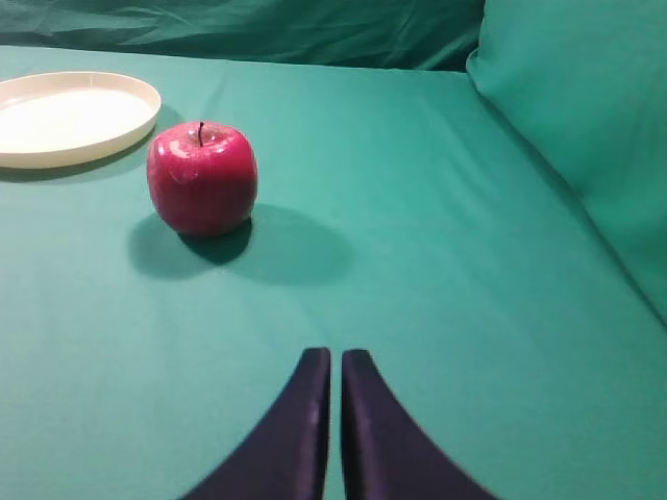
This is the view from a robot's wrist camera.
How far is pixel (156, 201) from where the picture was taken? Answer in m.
approx. 0.346m
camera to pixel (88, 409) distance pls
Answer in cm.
approx. 26.0cm
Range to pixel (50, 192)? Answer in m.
approx. 0.410m
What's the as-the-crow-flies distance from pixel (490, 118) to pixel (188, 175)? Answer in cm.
approx. 36.6cm
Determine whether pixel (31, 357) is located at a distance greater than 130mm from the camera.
yes
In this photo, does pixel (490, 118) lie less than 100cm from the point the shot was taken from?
yes
